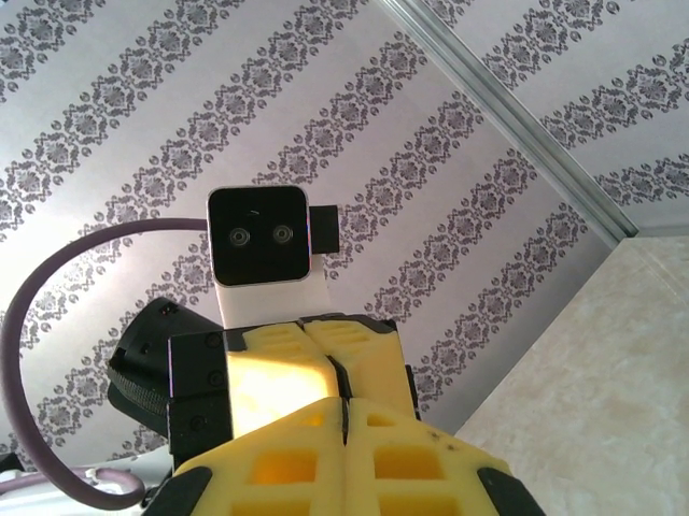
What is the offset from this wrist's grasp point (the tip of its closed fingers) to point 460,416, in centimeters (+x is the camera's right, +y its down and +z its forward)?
(19.7, 22.8, 62.8)

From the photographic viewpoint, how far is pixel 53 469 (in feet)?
0.56

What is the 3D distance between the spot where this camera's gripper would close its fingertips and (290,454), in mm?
25

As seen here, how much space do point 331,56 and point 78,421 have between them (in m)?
0.70

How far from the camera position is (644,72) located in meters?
0.49

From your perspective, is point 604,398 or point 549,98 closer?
point 604,398

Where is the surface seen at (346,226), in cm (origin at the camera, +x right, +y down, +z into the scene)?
(0.2, -5.9, 69.2)

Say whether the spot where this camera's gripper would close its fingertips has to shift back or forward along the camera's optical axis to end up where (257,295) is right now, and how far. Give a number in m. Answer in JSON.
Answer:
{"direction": "forward", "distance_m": 0.088}

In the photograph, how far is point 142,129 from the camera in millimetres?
647

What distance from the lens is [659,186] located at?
60.6cm

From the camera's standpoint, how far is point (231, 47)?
0.66m

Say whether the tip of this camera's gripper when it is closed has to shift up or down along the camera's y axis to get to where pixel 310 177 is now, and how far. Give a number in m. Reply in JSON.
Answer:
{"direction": "up", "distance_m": 0.172}

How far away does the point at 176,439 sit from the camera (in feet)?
0.52

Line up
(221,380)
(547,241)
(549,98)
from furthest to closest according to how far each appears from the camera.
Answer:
(547,241), (549,98), (221,380)

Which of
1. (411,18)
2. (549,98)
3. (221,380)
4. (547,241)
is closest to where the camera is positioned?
(221,380)

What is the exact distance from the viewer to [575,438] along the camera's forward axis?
0.48m

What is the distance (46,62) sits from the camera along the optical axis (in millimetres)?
627

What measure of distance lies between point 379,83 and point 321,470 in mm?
708

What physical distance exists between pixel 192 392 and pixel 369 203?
1.837 ft

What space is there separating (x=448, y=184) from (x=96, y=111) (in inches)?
22.25

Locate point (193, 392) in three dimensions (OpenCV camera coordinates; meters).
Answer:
(-0.059, 0.051, 0.165)

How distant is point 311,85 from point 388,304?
0.38m

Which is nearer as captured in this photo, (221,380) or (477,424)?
(221,380)

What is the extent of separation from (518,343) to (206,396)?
2.206ft

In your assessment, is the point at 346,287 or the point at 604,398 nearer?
the point at 604,398

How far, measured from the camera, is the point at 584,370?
1.805 ft

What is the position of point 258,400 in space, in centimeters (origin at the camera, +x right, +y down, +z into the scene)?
(-2.3, 3.7, 11.2)
